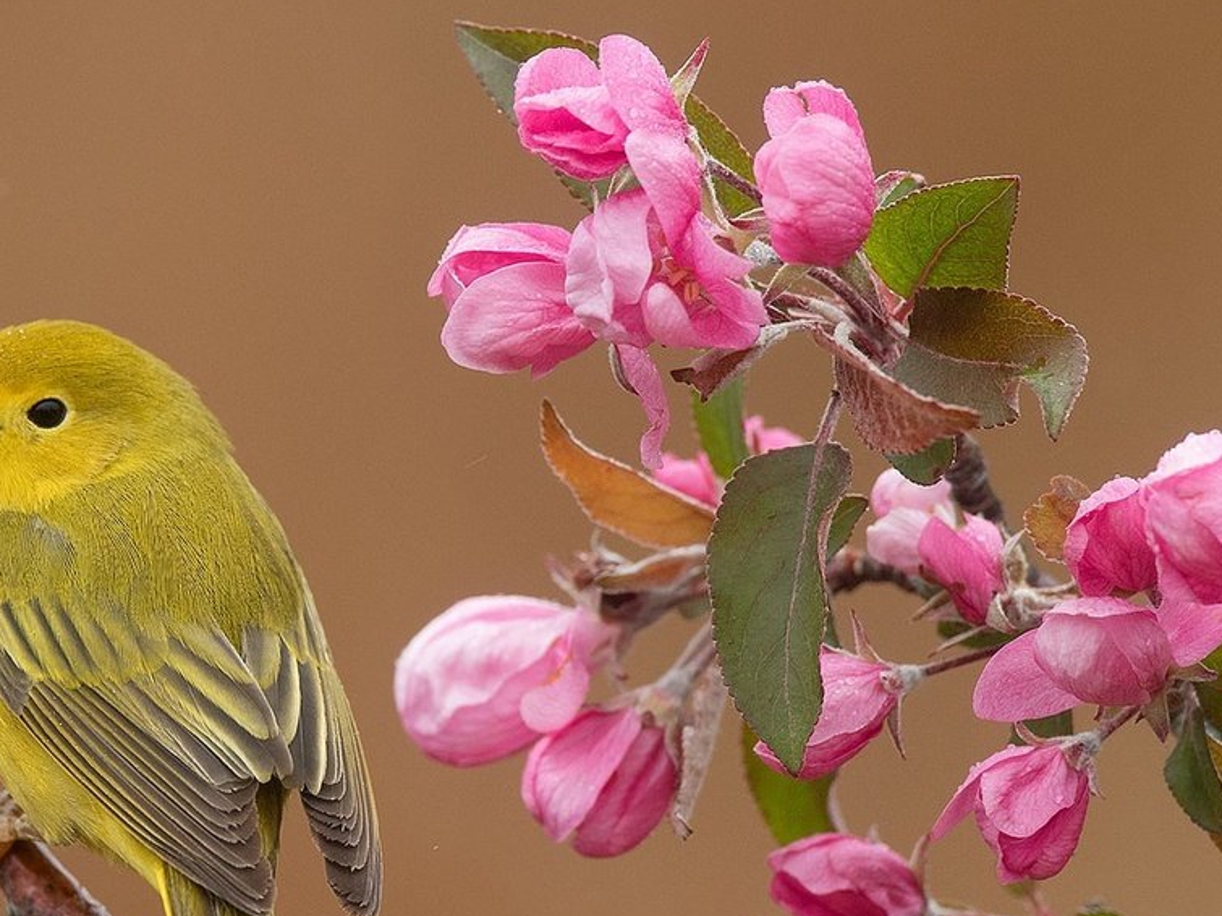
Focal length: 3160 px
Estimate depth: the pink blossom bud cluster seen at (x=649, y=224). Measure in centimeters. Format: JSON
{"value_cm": 38.6}
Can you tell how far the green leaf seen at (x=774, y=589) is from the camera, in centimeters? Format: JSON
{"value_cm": 39.4}
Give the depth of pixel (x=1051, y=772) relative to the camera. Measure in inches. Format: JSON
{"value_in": 16.1}
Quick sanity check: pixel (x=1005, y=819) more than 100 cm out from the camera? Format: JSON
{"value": false}
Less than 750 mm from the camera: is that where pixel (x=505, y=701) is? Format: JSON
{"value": true}
